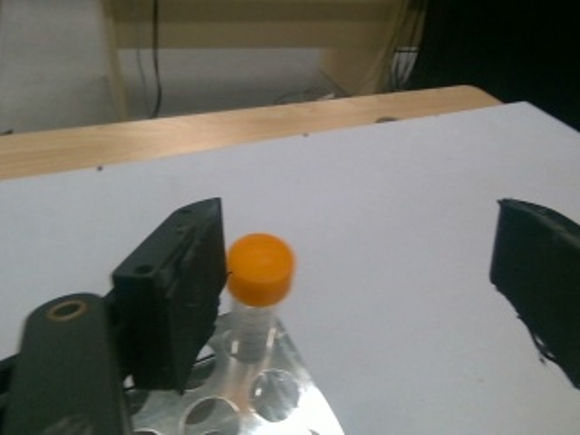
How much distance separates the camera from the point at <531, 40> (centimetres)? 115.9 cm
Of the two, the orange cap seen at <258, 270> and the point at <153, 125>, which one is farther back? the point at <153, 125>
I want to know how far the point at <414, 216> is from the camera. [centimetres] 34.5 cm
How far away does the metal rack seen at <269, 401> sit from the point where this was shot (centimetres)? 13.9 cm
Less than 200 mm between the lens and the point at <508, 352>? no
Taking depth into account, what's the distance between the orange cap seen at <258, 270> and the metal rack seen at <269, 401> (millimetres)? 54 mm
